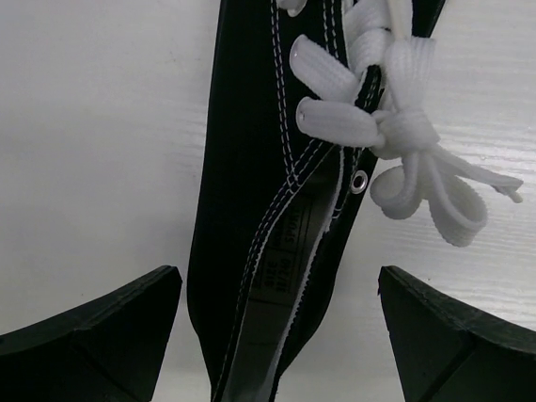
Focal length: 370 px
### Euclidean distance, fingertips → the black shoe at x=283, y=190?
4.4 centimetres

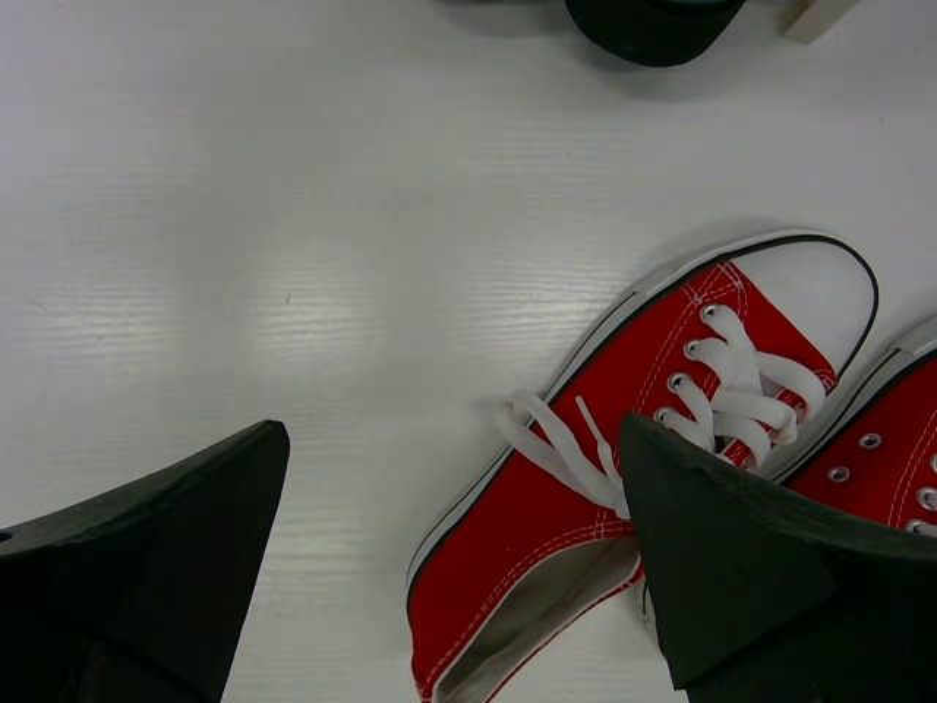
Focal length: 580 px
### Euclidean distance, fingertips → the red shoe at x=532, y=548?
8.8 centimetres

